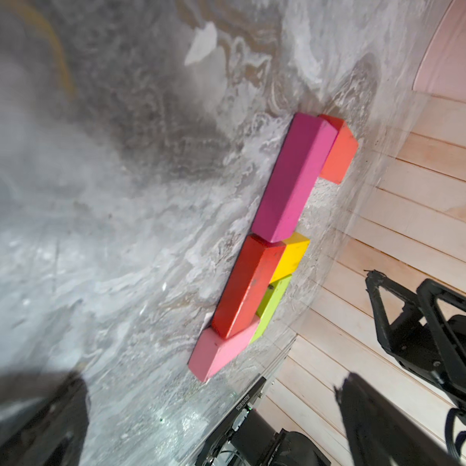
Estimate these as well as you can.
Give me the depth of the red block seen at x=257, y=263.
[A] 1 inch
[B] 6 inches
[C] 3 inches
[D] 2 inches
Answer: B
Is it a move to the right to line the TCP up with the pink block seen at x=311, y=136?
[A] No
[B] Yes
Answer: B
Gripper pointing at the red block seen at x=257, y=263 with under 2 inches of offset from its axis?
[A] Yes
[B] No
Answer: A
What is the remaining forward travel for the fingers to reach the pink block seen at x=311, y=136?
[A] 3 inches
[B] 1 inch
[C] 5 inches
[D] 9 inches
Answer: A
How far up or down in the gripper frame must the TCP shift to be aligned with the pink block seen at x=311, y=136?
[A] down by 3 inches
[B] up by 3 inches
Answer: B
